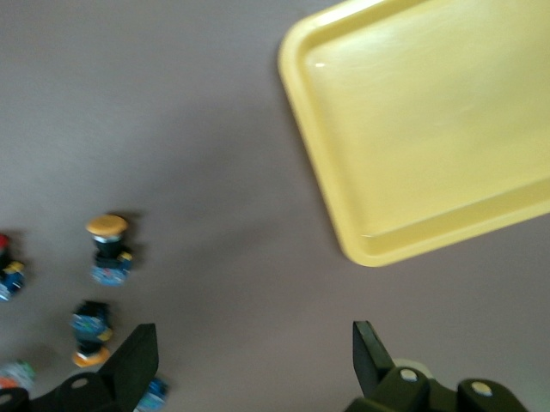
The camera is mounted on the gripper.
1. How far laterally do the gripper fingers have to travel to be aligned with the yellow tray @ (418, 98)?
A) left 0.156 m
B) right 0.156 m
B
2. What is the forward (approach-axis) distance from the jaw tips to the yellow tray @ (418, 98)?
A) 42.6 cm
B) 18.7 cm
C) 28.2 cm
B
